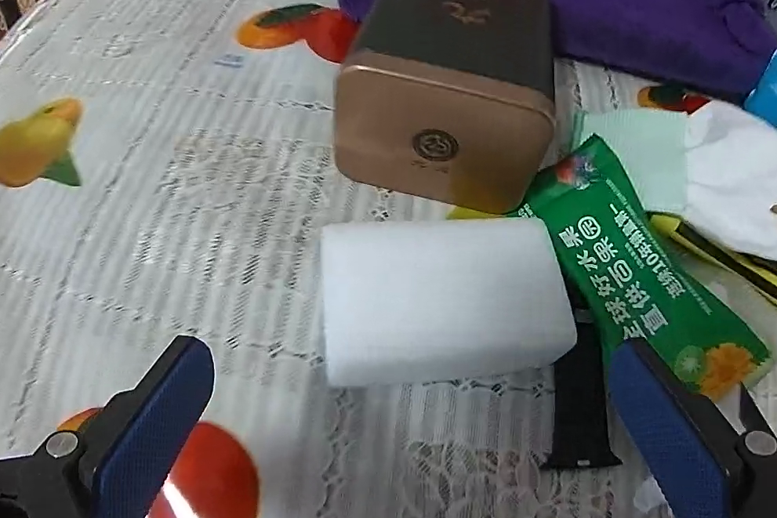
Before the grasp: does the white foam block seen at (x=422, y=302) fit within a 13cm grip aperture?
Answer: yes
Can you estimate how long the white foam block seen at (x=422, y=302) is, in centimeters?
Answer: 7.9cm
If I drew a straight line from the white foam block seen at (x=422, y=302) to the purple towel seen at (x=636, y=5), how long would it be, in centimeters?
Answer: 33.1cm
